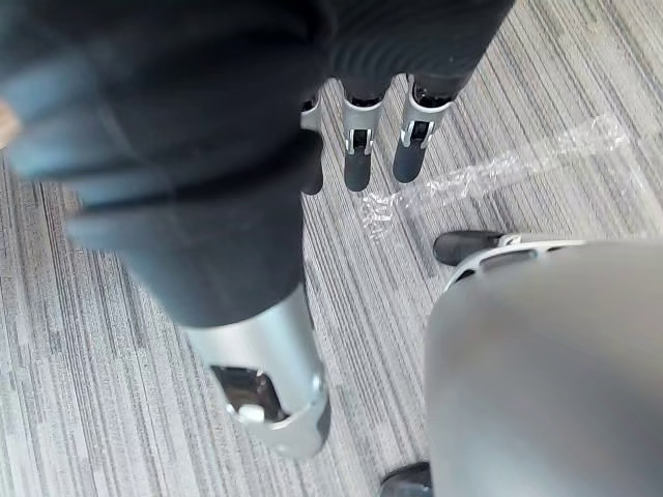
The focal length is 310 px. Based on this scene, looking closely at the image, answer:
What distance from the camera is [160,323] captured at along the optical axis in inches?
26.61

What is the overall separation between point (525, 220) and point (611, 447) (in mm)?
491

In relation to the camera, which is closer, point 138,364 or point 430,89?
point 430,89

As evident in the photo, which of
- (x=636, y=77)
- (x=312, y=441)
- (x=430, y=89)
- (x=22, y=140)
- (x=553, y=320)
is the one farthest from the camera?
(x=636, y=77)

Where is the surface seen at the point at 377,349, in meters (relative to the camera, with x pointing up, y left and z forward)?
(-0.162, -0.101, 0.569)

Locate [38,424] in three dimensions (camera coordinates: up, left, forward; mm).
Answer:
(-393, 679, 743)

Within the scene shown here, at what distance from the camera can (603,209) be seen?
489 mm

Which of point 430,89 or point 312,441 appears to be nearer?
point 312,441

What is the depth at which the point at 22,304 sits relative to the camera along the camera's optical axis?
806 millimetres

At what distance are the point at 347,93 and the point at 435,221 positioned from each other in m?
0.458

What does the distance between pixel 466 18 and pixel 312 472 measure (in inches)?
26.37

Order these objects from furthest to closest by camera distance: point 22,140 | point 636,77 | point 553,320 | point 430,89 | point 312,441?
point 636,77, point 553,320, point 430,89, point 312,441, point 22,140

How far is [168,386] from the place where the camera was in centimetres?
65.4

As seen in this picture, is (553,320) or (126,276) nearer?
(553,320)

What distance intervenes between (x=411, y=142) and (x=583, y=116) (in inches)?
21.35

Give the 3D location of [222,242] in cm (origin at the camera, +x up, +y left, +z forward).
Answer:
(0.2, 1.4, 4.4)

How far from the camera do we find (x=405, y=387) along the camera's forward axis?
21.71 inches

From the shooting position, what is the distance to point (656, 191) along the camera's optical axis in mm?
471

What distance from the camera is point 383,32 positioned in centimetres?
6.1

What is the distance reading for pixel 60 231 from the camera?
0.798 metres

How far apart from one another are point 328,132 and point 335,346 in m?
0.419

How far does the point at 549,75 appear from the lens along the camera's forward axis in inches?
20.73
